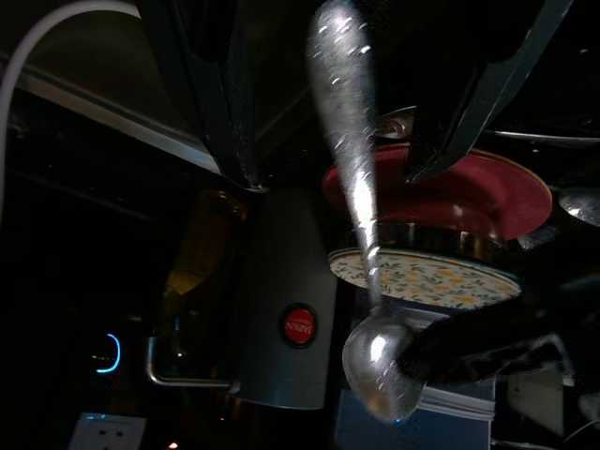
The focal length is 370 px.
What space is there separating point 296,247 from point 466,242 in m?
0.182

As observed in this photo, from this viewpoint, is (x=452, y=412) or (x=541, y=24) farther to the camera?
(x=452, y=412)

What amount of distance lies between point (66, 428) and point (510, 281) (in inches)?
21.08

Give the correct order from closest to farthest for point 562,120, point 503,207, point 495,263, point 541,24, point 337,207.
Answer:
1. point 541,24
2. point 562,120
3. point 495,263
4. point 503,207
5. point 337,207

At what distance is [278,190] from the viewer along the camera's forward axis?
17.90 inches

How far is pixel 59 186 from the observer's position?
488 mm

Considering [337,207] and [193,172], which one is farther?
[193,172]

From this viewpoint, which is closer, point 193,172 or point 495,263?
point 495,263

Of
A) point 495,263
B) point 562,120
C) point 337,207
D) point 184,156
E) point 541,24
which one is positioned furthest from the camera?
point 184,156

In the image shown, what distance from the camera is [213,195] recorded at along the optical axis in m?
0.525

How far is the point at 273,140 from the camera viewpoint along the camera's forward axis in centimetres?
40.2

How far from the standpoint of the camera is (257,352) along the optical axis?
1.299ft

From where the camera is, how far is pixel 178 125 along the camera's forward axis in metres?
0.462

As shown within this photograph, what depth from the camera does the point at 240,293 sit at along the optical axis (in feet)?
1.436

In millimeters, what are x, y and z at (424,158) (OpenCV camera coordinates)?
(34, -20, 98)

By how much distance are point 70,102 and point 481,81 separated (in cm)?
47.6

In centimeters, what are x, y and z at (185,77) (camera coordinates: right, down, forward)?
(-2.1, -3.0, 6.9)

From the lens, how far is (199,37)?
65 millimetres

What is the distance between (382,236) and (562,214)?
0.646 ft

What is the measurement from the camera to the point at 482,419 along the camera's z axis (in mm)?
502

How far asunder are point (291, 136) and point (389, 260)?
15.8 centimetres

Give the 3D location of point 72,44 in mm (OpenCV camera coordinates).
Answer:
(-256, -219, 423)

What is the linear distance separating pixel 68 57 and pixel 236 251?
31.1cm
